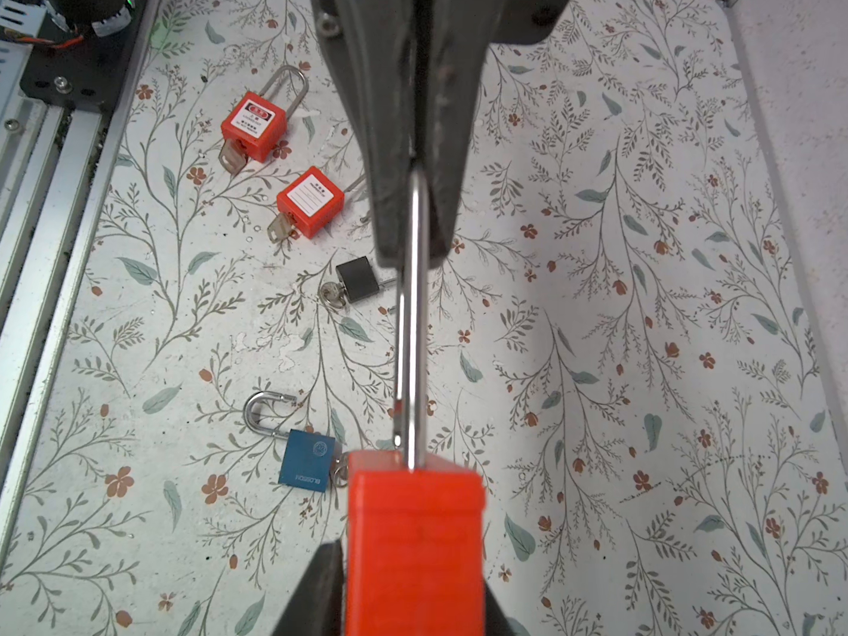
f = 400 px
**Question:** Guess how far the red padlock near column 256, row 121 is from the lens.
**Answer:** The camera's distance to the red padlock near column 256, row 121 comes out to 35.3 cm.

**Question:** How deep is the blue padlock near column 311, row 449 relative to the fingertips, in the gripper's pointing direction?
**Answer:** The forward offset of the blue padlock near column 311, row 449 from the gripper's fingertips along the approach axis is 16.7 cm.

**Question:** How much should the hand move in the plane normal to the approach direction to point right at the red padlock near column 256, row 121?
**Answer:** To line the gripper up with the red padlock near column 256, row 121, it should move 11.6 cm left and 8.7 cm up.

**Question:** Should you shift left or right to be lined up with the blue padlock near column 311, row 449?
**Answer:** Relative to my fingers, the blue padlock near column 311, row 449 is on my left.

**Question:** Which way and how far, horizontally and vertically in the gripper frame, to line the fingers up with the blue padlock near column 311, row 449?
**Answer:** The alignment correction needed for the blue padlock near column 311, row 449 in gripper coordinates is 5.7 cm left and 11.4 cm down.

